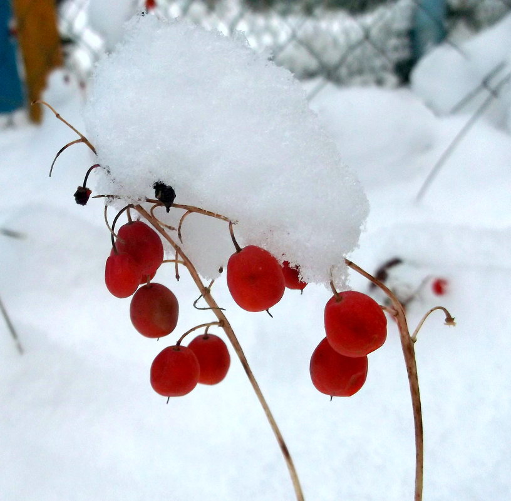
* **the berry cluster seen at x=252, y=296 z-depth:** 4 in
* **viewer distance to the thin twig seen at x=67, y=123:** 4 in
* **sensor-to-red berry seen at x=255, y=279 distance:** 4 in
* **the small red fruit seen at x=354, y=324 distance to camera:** 4 in
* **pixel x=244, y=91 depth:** 5 in
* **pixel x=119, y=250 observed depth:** 5 in
